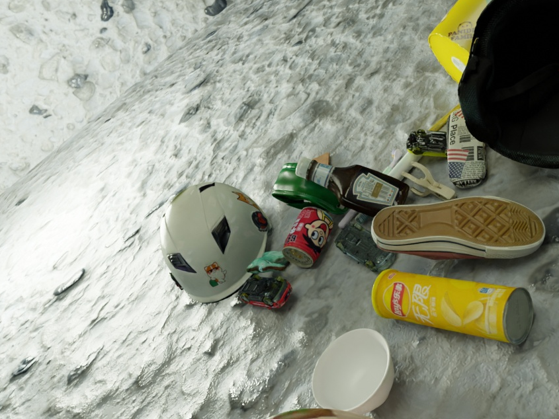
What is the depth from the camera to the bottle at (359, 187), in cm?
104.9
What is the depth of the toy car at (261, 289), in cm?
105.8
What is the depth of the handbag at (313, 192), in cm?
114.4
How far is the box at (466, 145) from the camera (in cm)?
103.1
